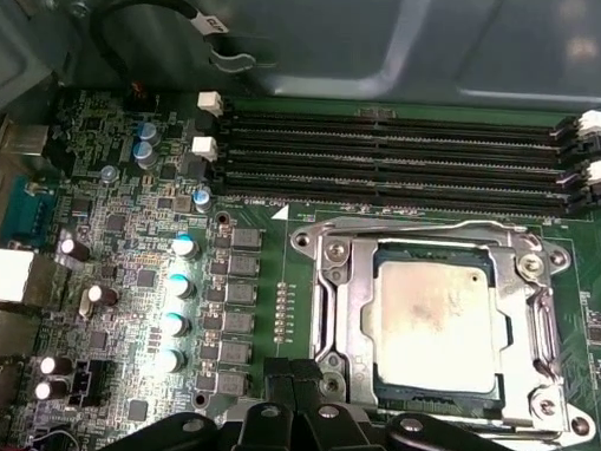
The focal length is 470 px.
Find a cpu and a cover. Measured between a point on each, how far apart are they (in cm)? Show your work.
Cpu: pixel (437, 318), depth ~ 16.0 cm
Cover: pixel (345, 298), depth ~ 16.6 cm
Gap across the image ~ 3.1 cm
Depth gap = 16.6 - 16.0 = 0.6 cm
Total distance = sqrt(gap across the image**2 + depth gap**2) = sqrt(3.1**2 + 0.6**2) = 3.2 cm
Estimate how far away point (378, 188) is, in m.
0.18
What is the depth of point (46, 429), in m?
0.16
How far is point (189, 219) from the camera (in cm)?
18.7
